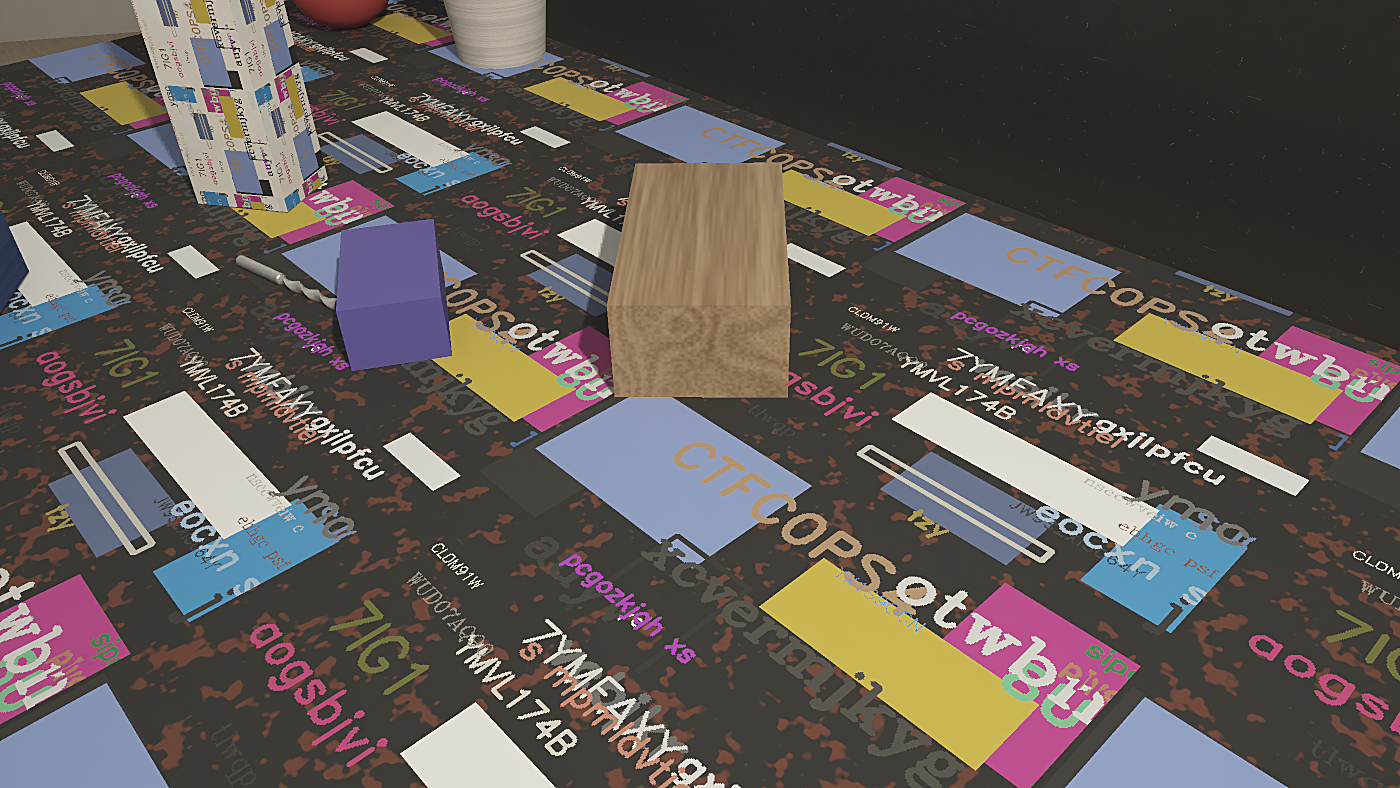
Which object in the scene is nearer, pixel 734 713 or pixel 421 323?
pixel 734 713

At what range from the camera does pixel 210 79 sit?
456mm

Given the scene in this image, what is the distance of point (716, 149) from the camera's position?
536 millimetres

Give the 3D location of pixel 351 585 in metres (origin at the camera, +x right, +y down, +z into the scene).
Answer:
(-0.098, 0.054, 0.299)

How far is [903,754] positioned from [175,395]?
0.278m

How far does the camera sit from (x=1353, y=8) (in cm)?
39.9

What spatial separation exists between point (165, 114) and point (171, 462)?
1.085ft

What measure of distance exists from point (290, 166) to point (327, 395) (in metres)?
0.164

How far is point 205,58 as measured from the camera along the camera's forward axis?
1.477ft

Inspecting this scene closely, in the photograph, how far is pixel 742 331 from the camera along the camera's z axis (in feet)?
1.148

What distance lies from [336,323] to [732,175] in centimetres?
16.6

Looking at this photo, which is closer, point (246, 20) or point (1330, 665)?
point (1330, 665)

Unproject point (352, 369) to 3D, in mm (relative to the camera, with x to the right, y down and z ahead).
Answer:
(-126, -9, 384)

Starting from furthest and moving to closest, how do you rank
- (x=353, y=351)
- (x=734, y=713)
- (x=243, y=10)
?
(x=243, y=10), (x=353, y=351), (x=734, y=713)

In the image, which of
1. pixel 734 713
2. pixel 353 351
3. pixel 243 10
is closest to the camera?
pixel 734 713

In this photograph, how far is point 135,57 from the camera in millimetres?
672

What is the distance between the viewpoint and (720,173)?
42.6cm

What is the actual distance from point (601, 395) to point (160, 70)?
26.1 cm

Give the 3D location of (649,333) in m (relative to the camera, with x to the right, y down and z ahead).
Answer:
(-0.017, -0.020, 0.352)

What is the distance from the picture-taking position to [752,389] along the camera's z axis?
14.33 inches

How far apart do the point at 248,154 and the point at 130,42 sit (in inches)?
12.14

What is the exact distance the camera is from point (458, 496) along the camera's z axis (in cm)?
32.8
